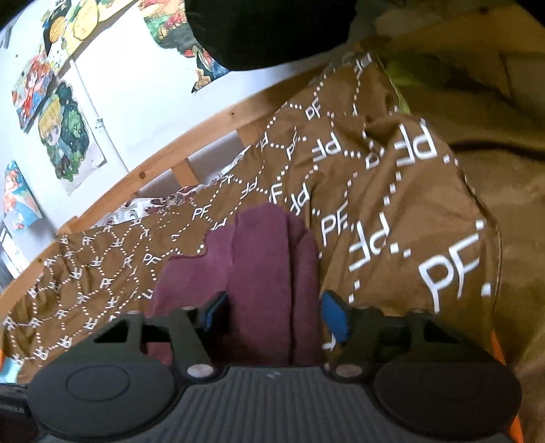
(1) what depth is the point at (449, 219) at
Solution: Approx. 3.9 inches.
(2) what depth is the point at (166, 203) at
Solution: Approx. 22.7 inches.
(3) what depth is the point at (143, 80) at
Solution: Approx. 19.9 inches.
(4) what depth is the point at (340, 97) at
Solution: Approx. 10.3 inches.
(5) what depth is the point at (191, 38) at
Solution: Approx. 17.7 inches.
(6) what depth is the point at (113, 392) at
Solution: Approx. 1.6 inches.
